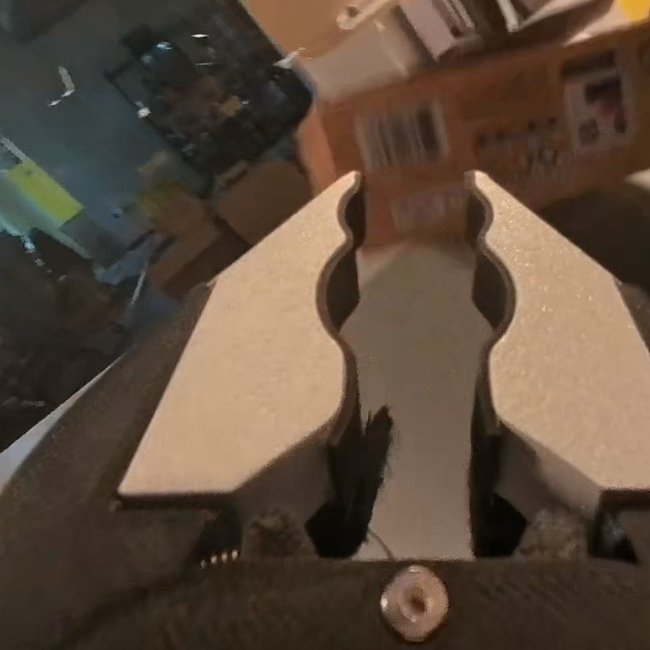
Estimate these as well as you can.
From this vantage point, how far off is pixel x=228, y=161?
191.4 inches.
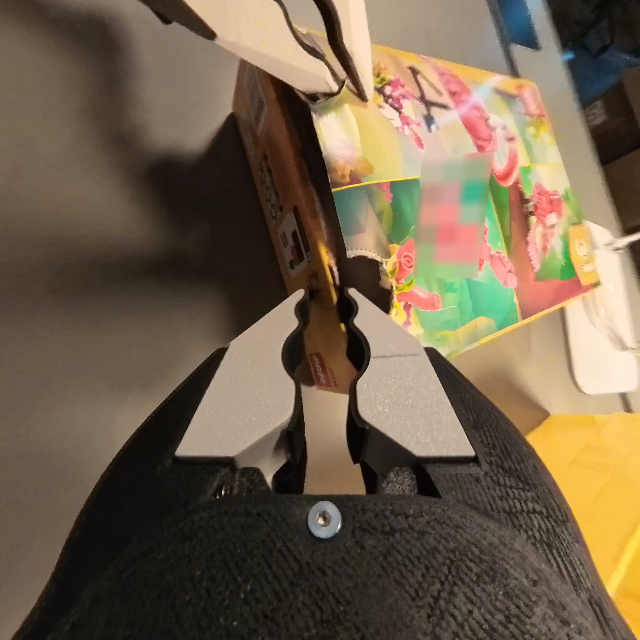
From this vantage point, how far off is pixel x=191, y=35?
7.4 inches.
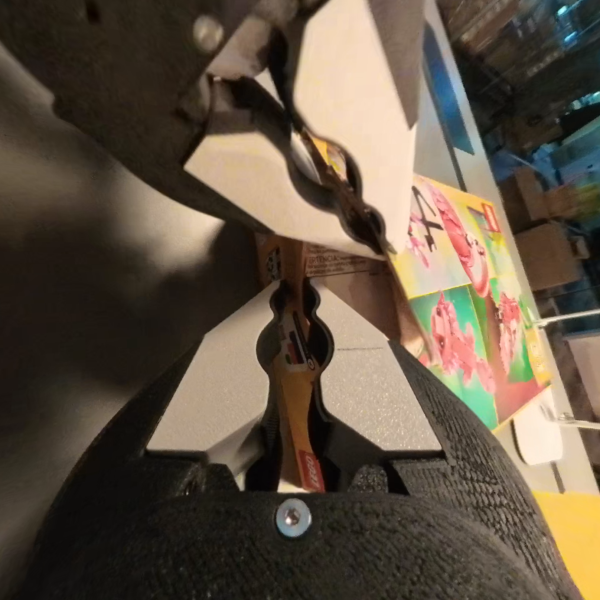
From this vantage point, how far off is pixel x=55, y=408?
4.5 inches.
